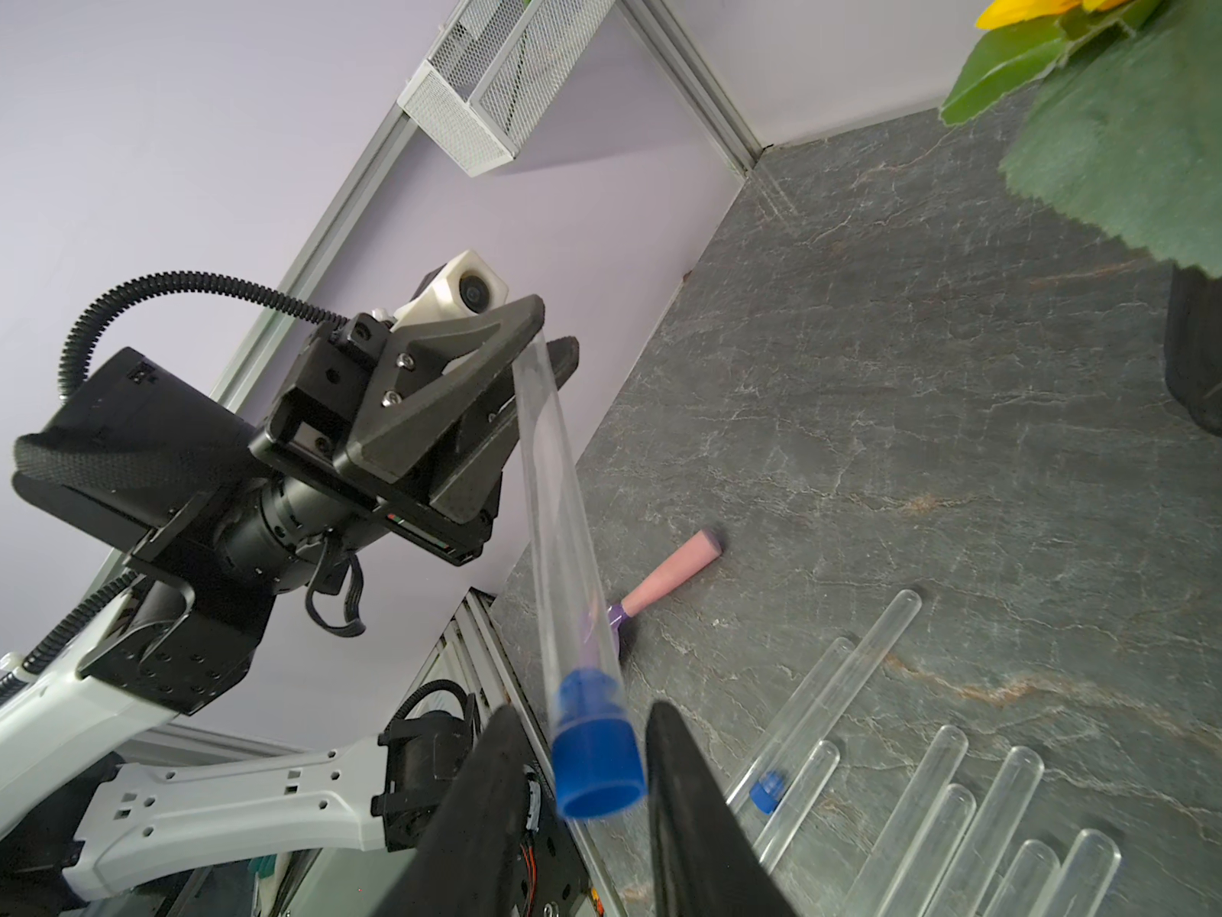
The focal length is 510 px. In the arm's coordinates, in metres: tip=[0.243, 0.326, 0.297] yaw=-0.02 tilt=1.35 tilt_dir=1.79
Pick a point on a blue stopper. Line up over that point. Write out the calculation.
Blue stopper: at (593, 750)
Spot straight below the gripper: (583, 739)
Gap right in the picture ≈ 0.011 m
Gap up in the picture ≈ -0.006 m
Picture right, in the arm's axes = (cos(yaw), sin(yaw)) = (cos(-0.02), sin(-0.02)) = (1.000, -0.020)
Picture up, in the arm's axes = (-sin(yaw), cos(yaw)) = (0.020, 1.000)
Move = gap right * picture right + gap up * picture up = 0.011 * (1.000, -0.020) + (-0.006) * (0.020, 1.000) = (0.011, -0.006) m
Target = tip + move = (0.243, 0.326) + (0.011, -0.006) = (0.254, 0.320) m
Distance to move = sqrt(0.011^2 + (-0.006)^2) = 0.013 m
Lined up before moving (within 0.02 m)? 0.013 < 0.02, so yes
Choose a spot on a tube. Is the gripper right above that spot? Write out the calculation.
Tube: at (878, 876)
Spot straight below the gripper: (583, 739)
Gap right in the picture ≈ -0.068 m (measured in the arm's xy plane; from this camera angle, the point appears right of the landing spot)
Gap up in the picture ≈ 0.010 m (measured in the arm's xy plane; from this camera angle, the point appears below the landing spot)
Picture right, in the arm's axes = (cos(yaw), sin(yaw)) = (cos(-0.02), sin(-0.02)) = (1.000, -0.020)
Picture up, in the arm's axes = (-sin(yaw), cos(yaw)) = (0.020, 1.000)
Move = gap right * picture right + gap up * picture up = -0.068 * (1.000, -0.020) + 0.010 * (0.020, 1.000) = (-0.068, 0.011) m
Target = tip + move = (0.243, 0.326) + (-0.068, 0.011) = (0.175, 0.337) m
Distance to move = sqrt((-0.068)^2 + 0.011^2) = 0.069 m
Lined up (within 0.02 m)? 0.069 >= 0.02, so no
